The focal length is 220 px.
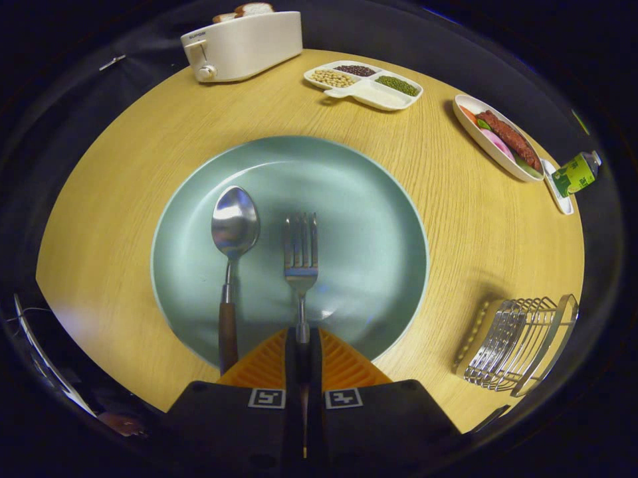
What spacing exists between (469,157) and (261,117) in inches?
10.49

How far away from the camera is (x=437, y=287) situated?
16.6 cm

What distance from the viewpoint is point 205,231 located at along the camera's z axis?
0.160m

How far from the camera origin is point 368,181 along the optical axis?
170 millimetres

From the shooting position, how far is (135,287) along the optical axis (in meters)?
0.150

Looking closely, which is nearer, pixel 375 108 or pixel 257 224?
pixel 257 224

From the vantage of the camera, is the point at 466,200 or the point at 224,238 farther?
the point at 466,200

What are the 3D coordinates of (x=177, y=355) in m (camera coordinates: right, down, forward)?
(-0.125, 0.119, 0.137)

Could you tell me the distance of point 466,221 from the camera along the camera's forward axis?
18.6 cm

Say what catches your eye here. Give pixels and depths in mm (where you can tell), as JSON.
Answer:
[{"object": "plate", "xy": [341, 180], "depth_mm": 177}, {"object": "spoon", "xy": [232, 233], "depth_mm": 159}, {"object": "wooden table", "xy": [102, 219]}, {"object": "wire holder", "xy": [516, 344]}, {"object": "divided tray", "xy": [365, 85]}, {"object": "toaster", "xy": [240, 44]}]

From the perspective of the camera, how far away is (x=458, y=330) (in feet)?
0.506

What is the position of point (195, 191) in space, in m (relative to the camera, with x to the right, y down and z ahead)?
(-0.101, -0.046, 0.155)

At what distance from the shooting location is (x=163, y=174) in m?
0.186

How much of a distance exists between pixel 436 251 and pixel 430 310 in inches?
2.32

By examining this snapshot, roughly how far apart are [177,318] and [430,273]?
8.24 inches

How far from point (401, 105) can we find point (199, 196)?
27.6cm

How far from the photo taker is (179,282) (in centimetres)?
14.4

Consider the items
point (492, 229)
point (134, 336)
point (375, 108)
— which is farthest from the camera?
point (375, 108)
